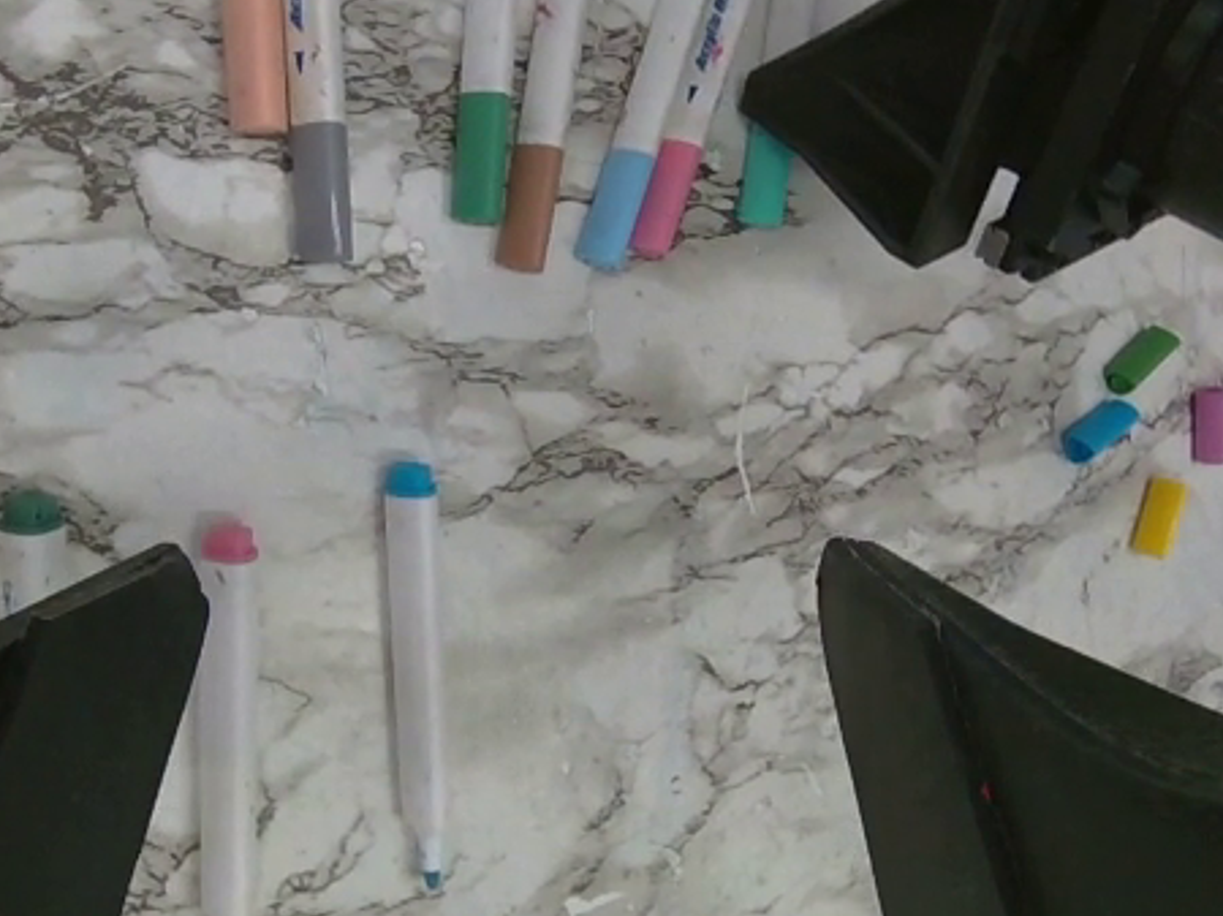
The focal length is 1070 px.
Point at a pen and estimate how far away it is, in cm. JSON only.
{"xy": [414, 498], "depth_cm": 25.5}
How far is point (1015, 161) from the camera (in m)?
0.233
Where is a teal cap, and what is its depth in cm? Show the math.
Pixel: (485, 112)
Endpoints: (477, 224), (486, 94)
Apparent size = √((486 - 477)² + (224 - 94)²) = 130 px
Actual size ≈ 3.0 cm
Depth = focal length · actual size / apparent size = 1070 · 3.0 / 130 = 24.7 cm
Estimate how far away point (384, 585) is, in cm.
26.5
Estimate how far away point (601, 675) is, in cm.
30.0
